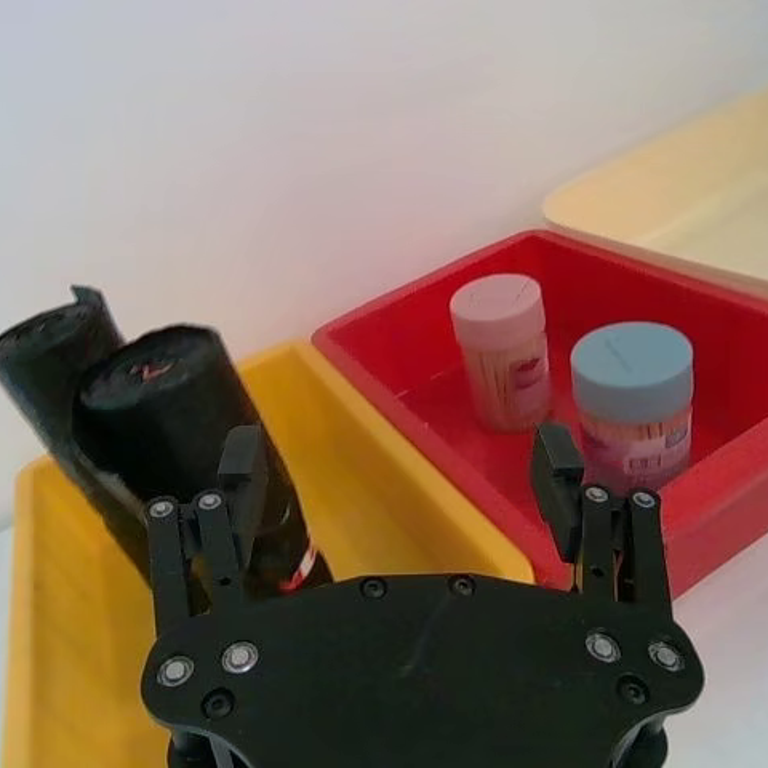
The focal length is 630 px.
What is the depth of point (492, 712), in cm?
9.7
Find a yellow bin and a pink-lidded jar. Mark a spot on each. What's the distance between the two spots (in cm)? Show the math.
Yellow bin: at (383, 511), depth ~ 35.6 cm
Pink-lidded jar: at (496, 311), depth ~ 35.7 cm
Difference in the image plane ~ 13.0 cm
Depth difference = 35.7 - 35.6 = 0.1 cm
Straight-line distance = sqrt(difference in the image plane**2 + depth difference**2) = sqrt(13.0**2 + 0.1**2) = 13.0 cm
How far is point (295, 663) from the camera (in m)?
0.105
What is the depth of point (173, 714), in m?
0.097
